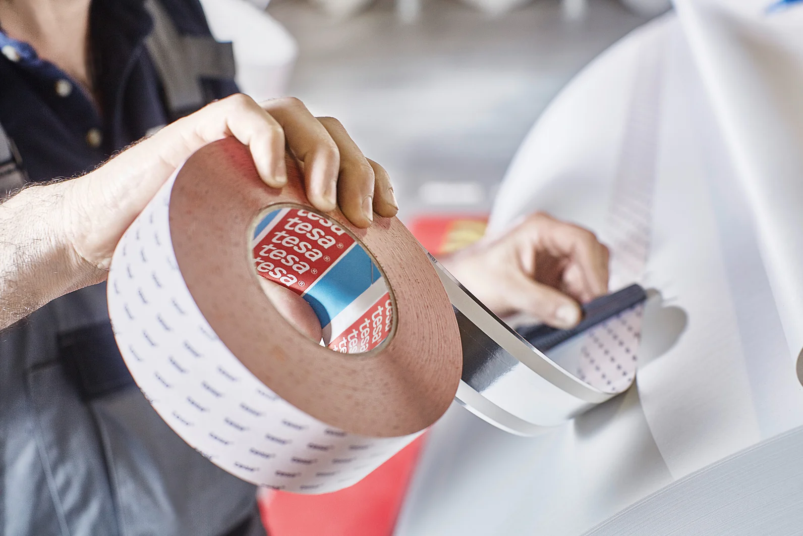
whats closer to the camera point (331, 274) or point (68, 32)
Reply in plain English.
Answer:
Point (331, 274) is nearer the lens.
So how far away from us is the cardboard core at pixel (321, 279) in this picture? No need to be exact. Reply in plain English.
Answer:
45 cm.
What is the distance between the camera and point (298, 127)? No need to be exact. Reply in plain English.
Answer:
I'd say 42 cm.
Distance between the cardboard core at pixel (321, 279) and point (578, 330) please
No need to be exact. Reply in plain English.
Answer:
Close to 24 cm.
depth of point (578, 330)
No need to be exact. Reply in plain English.
Answer:
The camera is 62 cm from point (578, 330).
what is distance between point (331, 274) and point (298, 127)
No need to be exact. Reply in plain English.
Answer:
It comes to 8 cm.
